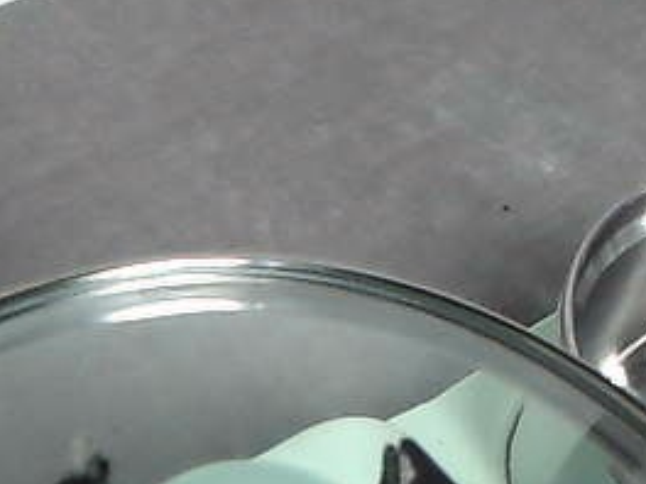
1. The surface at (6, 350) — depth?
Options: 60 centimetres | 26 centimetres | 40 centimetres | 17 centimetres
17 centimetres
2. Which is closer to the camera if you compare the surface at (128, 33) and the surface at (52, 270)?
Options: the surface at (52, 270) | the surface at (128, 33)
the surface at (52, 270)
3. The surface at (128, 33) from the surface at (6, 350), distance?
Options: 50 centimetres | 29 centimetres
50 centimetres
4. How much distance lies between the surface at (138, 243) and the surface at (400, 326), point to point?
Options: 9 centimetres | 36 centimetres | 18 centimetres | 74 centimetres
36 centimetres
